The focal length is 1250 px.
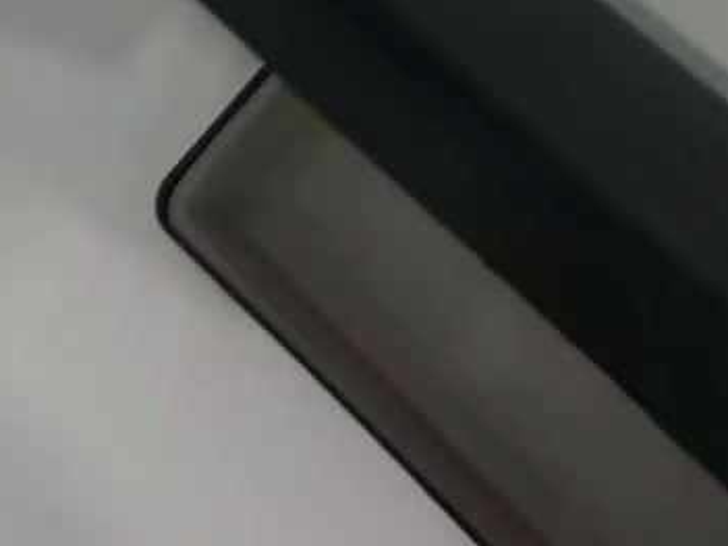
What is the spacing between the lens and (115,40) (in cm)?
27.3

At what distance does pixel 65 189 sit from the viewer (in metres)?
0.271

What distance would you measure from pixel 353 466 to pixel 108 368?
5.7 centimetres

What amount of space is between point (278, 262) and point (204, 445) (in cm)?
3.9

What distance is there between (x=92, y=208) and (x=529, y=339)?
98 millimetres

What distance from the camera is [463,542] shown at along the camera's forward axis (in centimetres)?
22.9

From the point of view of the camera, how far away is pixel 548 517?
22.4 cm

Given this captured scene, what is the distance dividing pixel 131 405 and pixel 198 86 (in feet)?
0.219

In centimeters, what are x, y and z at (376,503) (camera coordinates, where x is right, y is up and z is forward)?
(0.2, -4.4, 23.6)

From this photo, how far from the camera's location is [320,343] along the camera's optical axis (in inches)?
9.65

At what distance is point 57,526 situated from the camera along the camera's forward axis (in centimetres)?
25.8

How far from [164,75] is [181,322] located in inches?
2.05

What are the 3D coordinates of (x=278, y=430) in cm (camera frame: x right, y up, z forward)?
(-1.7, -3.1, 24.5)

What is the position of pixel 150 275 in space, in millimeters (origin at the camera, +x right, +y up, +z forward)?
(-43, -1, 261)

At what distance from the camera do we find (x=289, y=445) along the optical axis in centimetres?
24.4

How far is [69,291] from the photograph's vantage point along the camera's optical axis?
0.266m

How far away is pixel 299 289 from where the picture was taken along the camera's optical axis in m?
0.249
